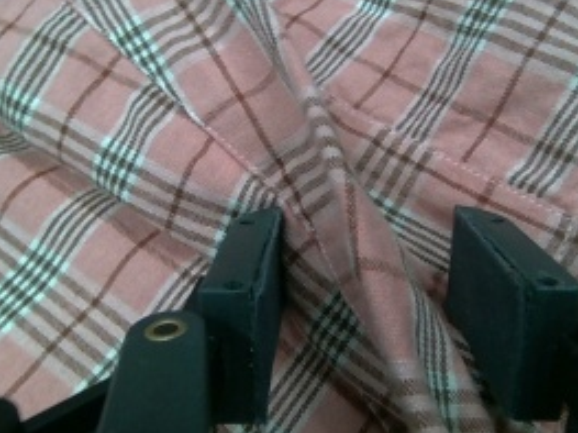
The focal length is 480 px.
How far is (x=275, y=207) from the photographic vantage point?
99 millimetres

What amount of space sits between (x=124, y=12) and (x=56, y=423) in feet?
0.385

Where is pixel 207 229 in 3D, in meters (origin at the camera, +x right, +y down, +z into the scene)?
(-0.017, 0.003, 0.103)

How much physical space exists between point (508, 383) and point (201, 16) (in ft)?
0.391

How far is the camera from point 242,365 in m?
0.073

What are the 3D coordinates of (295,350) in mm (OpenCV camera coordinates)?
(1, 26, 94)

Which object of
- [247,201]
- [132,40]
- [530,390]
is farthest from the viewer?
[132,40]

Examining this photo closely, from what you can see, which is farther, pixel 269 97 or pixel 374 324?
pixel 269 97

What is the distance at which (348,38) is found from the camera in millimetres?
143

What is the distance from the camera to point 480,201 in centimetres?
10.0

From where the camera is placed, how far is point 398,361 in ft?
0.268

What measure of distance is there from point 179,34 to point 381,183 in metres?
0.071

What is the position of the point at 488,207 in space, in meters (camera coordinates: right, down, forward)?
(0.042, -0.002, 0.098)

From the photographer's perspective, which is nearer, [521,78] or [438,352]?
[438,352]

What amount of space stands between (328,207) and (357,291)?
0.70 inches

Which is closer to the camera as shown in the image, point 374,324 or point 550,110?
point 374,324

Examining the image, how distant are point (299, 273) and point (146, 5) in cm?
9.6

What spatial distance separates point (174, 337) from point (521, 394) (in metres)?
0.053

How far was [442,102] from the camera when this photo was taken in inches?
4.72

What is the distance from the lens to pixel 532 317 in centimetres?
6.7

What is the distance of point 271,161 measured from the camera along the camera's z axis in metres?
0.105

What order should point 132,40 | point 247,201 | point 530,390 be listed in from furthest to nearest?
point 132,40
point 247,201
point 530,390

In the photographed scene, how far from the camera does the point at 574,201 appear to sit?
96 mm
